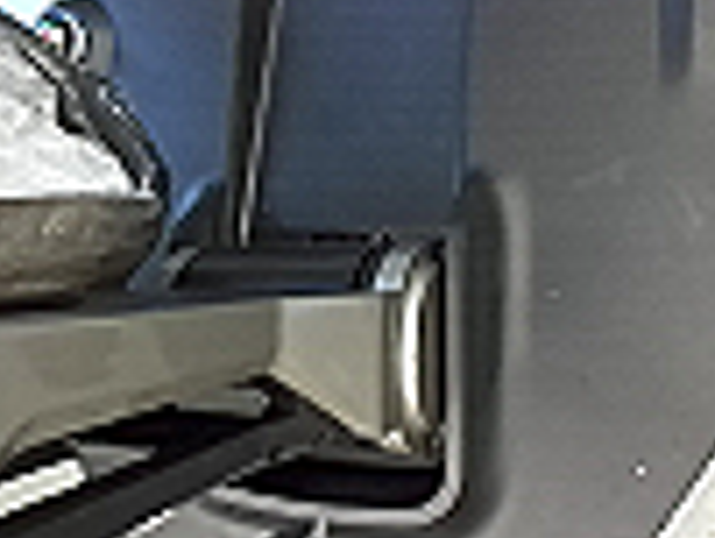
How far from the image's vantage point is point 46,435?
7.74 inches

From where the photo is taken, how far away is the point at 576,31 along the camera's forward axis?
0.392 m

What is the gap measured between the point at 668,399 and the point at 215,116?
0.399 metres

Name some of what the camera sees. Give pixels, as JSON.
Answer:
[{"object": "bag", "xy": [3, 258]}]

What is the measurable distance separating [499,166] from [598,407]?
161mm

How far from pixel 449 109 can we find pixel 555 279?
15.8cm

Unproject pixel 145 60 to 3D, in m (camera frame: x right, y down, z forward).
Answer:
(-0.178, -0.178, 0.566)

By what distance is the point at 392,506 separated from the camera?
0.378m

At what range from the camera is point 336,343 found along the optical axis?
11.89 inches

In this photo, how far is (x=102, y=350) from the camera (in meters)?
0.214

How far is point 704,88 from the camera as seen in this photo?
362 mm

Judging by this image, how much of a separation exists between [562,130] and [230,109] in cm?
27.3

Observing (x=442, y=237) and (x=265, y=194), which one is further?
(x=265, y=194)

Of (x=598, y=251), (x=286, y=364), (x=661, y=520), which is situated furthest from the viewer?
(x=598, y=251)

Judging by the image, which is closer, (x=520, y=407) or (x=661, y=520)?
(x=661, y=520)

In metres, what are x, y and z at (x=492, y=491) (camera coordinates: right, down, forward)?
(0.082, 0.136, 0.385)

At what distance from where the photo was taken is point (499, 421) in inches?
15.57

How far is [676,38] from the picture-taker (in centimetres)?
36.8
